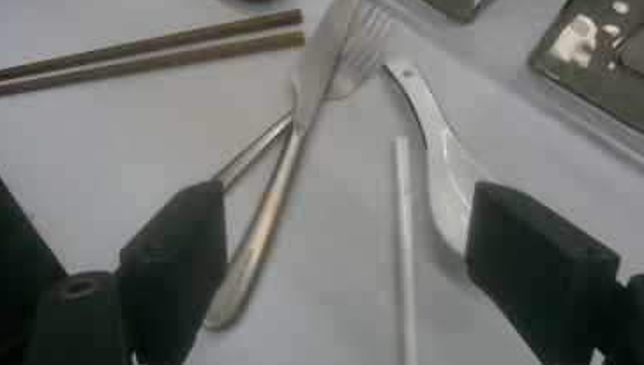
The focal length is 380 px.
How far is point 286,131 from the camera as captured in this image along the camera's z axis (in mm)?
215

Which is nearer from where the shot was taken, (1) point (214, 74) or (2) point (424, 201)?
(2) point (424, 201)

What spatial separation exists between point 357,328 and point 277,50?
0.553 feet

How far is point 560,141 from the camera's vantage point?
0.705ft

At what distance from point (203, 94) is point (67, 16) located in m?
0.120

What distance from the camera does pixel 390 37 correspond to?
0.797 feet

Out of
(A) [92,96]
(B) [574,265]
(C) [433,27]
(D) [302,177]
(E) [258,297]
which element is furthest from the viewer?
(C) [433,27]

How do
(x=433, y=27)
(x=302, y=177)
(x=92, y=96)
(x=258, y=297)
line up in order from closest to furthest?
(x=258, y=297) < (x=302, y=177) < (x=92, y=96) < (x=433, y=27)

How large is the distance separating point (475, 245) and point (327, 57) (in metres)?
0.162

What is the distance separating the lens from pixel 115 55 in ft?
0.776

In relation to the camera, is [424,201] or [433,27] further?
[433,27]

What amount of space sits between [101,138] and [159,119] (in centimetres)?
3.4

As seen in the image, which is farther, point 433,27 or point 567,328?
point 433,27

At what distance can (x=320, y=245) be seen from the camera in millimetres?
192

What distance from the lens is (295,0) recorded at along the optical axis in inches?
10.09

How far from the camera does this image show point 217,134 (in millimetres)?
216

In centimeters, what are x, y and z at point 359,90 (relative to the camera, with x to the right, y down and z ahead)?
(2.2, -5.4, 22.7)

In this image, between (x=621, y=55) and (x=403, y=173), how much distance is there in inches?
4.77

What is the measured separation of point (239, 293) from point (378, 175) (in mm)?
93

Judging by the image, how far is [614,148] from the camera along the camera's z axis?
0.699 ft

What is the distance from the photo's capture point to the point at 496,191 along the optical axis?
3.61 inches

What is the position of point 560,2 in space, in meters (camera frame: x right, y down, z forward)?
(0.157, -0.119, 0.254)

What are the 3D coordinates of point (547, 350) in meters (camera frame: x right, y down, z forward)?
(0.043, 0.032, 0.074)
